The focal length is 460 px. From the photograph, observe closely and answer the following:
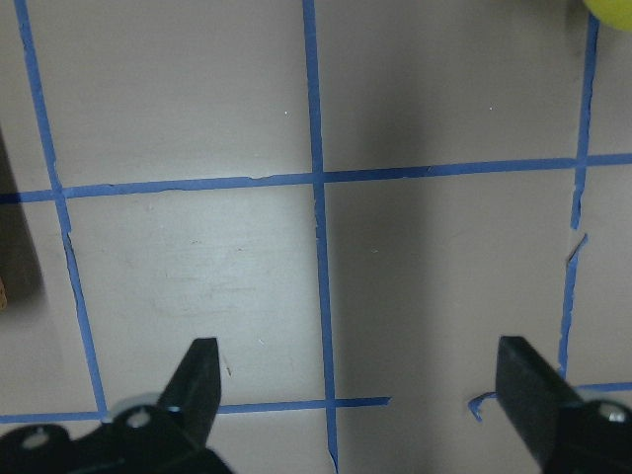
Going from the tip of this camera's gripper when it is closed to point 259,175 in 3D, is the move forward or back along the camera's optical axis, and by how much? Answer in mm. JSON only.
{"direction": "forward", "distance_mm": 257}

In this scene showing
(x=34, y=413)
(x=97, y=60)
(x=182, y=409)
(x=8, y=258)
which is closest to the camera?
(x=182, y=409)

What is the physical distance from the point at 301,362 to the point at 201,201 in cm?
18.7

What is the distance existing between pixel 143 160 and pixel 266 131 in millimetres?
113

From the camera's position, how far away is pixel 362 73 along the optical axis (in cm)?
39.3

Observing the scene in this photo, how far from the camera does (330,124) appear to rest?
1.325ft

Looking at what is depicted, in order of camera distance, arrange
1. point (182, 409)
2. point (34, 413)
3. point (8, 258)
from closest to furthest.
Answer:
1. point (182, 409)
2. point (8, 258)
3. point (34, 413)

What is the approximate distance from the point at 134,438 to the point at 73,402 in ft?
1.517

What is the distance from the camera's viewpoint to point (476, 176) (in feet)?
1.364

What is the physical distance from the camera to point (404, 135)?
40.7cm

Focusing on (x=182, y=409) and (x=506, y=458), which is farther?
(x=506, y=458)

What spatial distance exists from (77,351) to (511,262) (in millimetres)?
433

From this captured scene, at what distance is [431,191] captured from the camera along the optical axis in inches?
16.51

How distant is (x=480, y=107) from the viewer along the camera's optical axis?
40.0 cm

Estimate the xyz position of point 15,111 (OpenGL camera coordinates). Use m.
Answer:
(-0.268, 0.108, -0.400)

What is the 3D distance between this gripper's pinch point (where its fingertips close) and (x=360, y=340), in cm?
30.8

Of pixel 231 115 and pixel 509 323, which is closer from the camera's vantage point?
pixel 231 115

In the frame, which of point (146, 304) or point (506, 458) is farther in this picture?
point (506, 458)

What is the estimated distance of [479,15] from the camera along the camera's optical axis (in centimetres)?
38.1

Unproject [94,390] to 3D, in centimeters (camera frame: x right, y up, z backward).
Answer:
(-23.6, -15.9, -47.3)

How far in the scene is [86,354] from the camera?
0.462m

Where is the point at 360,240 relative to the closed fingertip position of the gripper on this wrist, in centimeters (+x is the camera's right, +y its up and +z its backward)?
(2.3, 3.4, -27.3)

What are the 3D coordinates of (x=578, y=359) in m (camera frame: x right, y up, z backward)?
(0.256, -0.126, -0.464)

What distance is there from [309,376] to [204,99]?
0.933 feet

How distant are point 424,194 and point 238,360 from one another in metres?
0.245

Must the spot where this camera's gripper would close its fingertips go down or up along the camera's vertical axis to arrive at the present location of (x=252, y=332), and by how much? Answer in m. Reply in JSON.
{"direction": "down", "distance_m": 0.057}

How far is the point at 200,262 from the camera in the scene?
0.437 metres
